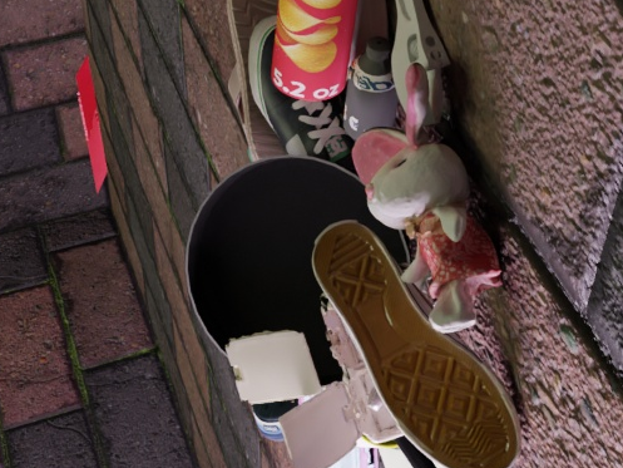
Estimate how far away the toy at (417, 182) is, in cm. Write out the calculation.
Opposite edges: (415, 63), (454, 332)
Actual size: about 21.2 cm
Apparent size = sqrt((454 - 415)^2 + (332 - 63)^2) = 272 px
Focal length: about 1150 px
Depth = focal length * actual size / apparent size = 1150 * 21.2 / 272 = 89.6 cm
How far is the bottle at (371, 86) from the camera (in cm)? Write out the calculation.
Opposite edges: (370, 38), (382, 128)
Actual size: about 7.9 cm
Apparent size = sqrt((382 - 370)^2 + (128 - 38)^2) = 91 px
Depth = focal length * actual size / apparent size = 1150 * 7.9 / 91 = 99.8 cm
